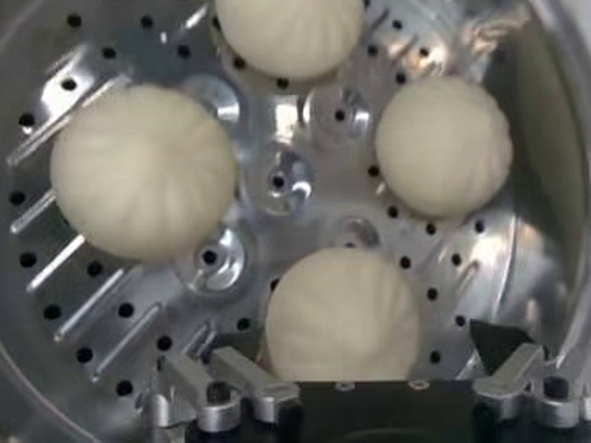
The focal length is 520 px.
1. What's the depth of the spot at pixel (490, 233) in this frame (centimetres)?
28.1
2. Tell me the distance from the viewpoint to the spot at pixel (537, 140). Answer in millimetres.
246
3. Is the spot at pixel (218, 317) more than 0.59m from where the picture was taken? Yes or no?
No
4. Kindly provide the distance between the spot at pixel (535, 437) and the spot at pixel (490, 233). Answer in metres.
0.157
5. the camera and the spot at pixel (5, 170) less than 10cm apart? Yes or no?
No
